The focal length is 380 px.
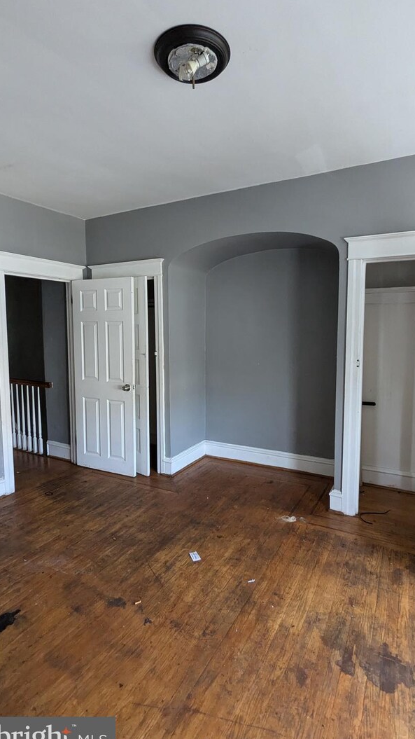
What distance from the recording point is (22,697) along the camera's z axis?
161cm

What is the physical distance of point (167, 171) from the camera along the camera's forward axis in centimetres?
293

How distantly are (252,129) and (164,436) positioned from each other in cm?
285

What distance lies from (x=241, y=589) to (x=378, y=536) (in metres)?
1.19

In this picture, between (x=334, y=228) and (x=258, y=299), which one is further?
(x=258, y=299)

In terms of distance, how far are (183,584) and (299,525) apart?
1113 millimetres

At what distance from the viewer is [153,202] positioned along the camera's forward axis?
3.67 m

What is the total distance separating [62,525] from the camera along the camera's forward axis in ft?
9.99

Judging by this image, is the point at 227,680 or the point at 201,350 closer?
the point at 227,680

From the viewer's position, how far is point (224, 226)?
344 centimetres

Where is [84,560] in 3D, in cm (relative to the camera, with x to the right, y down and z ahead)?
(-82, 127, 257)

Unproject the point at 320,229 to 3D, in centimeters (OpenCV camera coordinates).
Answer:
(92, -114, 305)

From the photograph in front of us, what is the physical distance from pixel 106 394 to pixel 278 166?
8.80 feet

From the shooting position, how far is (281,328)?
407cm

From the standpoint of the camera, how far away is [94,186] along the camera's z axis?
3.22m

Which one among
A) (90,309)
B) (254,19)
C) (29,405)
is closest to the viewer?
(254,19)

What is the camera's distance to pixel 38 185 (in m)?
3.18

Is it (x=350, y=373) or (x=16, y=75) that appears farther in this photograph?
(x=350, y=373)

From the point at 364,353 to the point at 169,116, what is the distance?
8.74ft

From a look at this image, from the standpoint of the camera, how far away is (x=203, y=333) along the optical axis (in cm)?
451

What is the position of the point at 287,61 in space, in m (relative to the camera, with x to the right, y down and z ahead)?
(0.37, -1.43, 1.73)

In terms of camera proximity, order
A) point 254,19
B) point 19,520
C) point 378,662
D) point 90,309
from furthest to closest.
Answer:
point 90,309 → point 19,520 → point 378,662 → point 254,19

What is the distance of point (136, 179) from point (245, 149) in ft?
3.25
